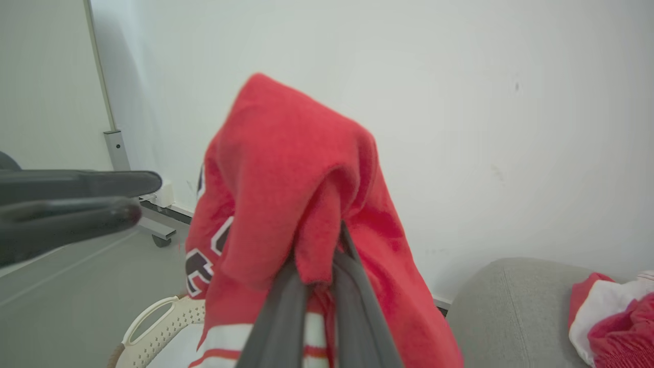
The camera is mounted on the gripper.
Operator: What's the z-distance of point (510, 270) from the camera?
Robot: Approx. 38.9 cm.
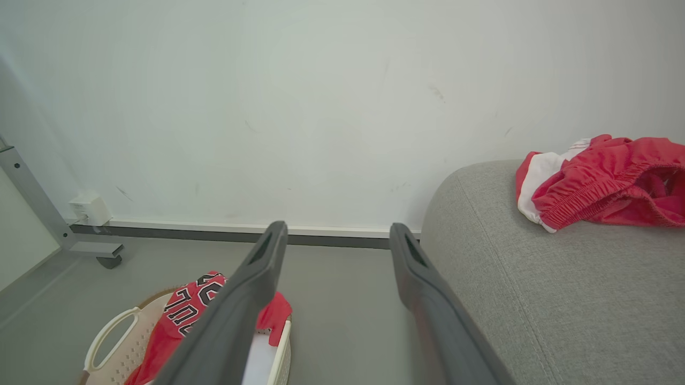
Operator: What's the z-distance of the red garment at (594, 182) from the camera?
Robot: Approx. 23.7 cm.
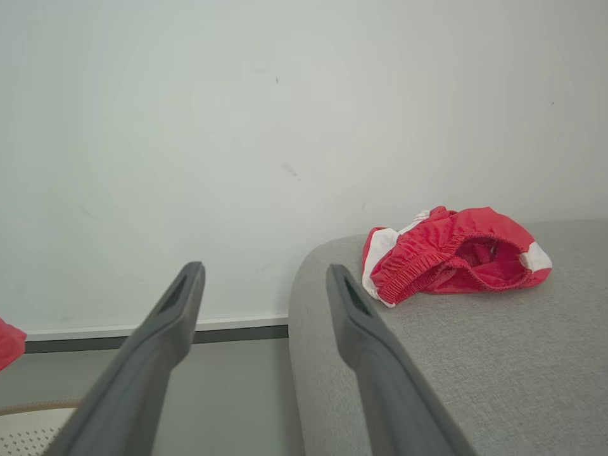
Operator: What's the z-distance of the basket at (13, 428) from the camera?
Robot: Approx. 39.6 cm.
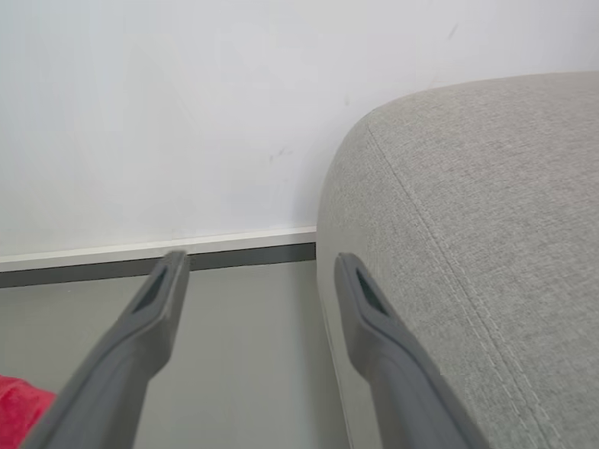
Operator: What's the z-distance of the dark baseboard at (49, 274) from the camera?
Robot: Approx. 60.8 cm.
